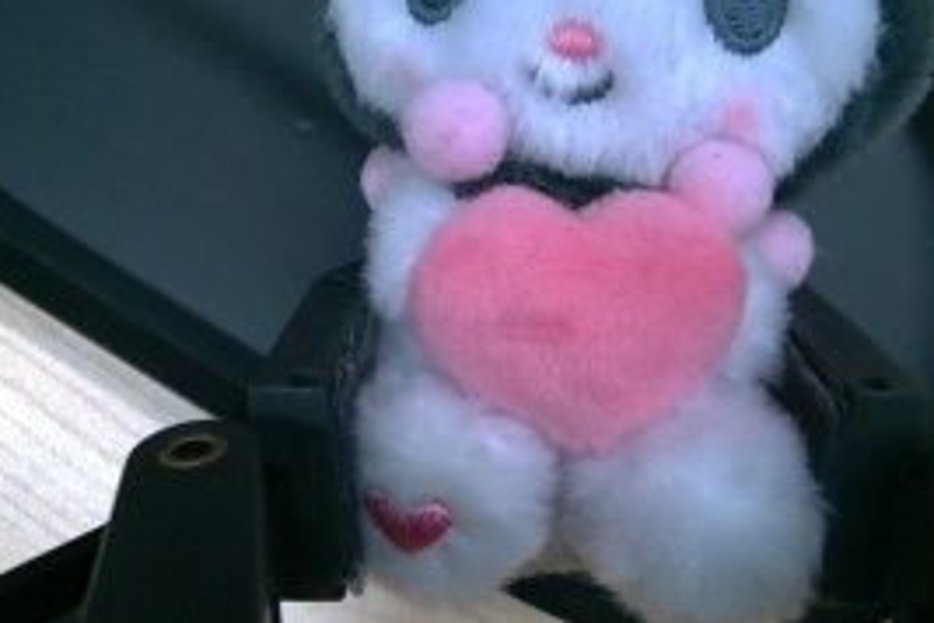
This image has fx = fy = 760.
the pink felt heart how wide
1) 1.5 cm
2) 4.7 cm
3) 0.8 cm
4) 2.6 cm
4

Which is the more faraway one, the pink felt heart or the black oval metal tray?
1) the black oval metal tray
2) the pink felt heart
1

